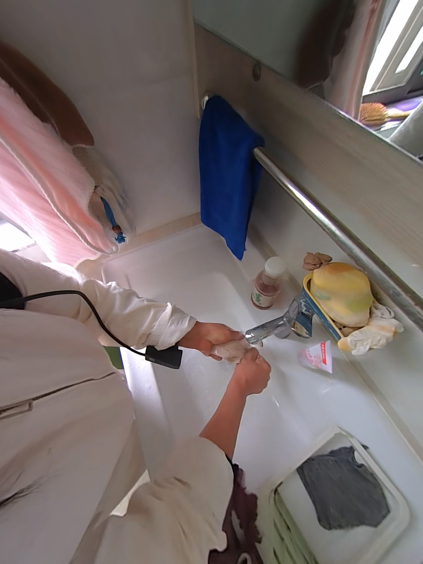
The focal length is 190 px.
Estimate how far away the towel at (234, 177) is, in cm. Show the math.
Edges: (214, 95), (239, 260)
True size ≈ 34.6 cm
Apparent size = √((239 − 214)² + (260 − 95)²) = 167 px
Distance = focal length × true size / apparent size = 190 × 34.6 / 167 = 39.4 cm
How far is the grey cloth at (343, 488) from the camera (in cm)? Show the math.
Edges: (340, 447), (375, 527)
True size ≈ 16.4 cm
Apparent size = √((375 − 340)² + (527 − 447)²) = 87 px
Distance = focal length × true size / apparent size = 190 × 16.4 / 87 = 35.8 cm
